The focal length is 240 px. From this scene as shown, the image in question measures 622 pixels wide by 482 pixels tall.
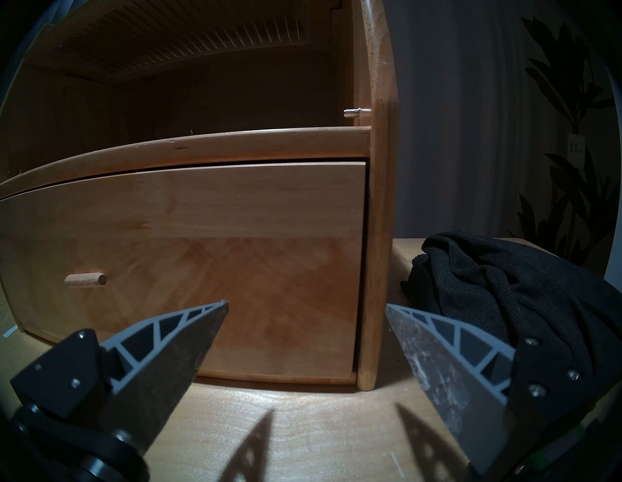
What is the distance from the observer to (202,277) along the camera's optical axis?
0.136 m

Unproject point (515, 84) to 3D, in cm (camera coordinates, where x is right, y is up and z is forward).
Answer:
(90.3, 67.3, 79.2)

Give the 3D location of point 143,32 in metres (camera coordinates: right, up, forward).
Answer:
(-0.195, 0.246, 0.213)

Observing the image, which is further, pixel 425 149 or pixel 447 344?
pixel 425 149

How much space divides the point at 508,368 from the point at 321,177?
10.0 cm

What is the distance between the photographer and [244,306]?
5.50 inches

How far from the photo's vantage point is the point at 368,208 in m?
0.120

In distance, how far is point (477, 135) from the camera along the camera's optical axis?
0.875 m

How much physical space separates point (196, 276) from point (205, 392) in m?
0.092

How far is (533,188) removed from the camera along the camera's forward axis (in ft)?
3.016

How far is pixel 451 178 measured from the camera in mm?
935

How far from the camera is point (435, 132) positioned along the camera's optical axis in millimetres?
888

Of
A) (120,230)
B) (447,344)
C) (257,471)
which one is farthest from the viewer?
(120,230)

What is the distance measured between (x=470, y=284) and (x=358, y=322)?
12.6cm

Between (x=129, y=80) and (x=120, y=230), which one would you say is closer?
(x=120, y=230)

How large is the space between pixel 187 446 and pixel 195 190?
0.494 feet

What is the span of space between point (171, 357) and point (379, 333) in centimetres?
11.6

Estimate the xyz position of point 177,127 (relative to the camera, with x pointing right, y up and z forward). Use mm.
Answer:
(-243, 209, 411)

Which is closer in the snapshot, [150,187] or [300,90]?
[150,187]

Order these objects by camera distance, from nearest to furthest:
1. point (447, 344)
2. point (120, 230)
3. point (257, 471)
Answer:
1. point (447, 344)
2. point (257, 471)
3. point (120, 230)

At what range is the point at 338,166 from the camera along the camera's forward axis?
0.111 metres

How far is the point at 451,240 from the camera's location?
0.241 metres

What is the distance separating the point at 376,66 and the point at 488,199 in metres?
1.136
